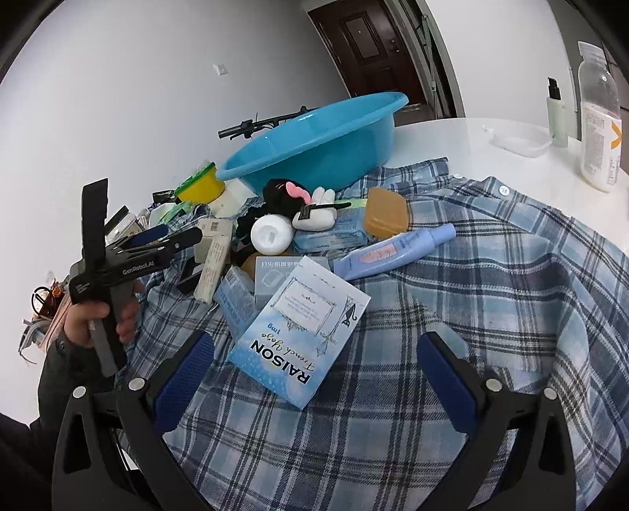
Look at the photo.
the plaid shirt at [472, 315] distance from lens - 0.137 metres.
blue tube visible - YES.
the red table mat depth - Not in view.
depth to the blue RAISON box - 0.142 metres.
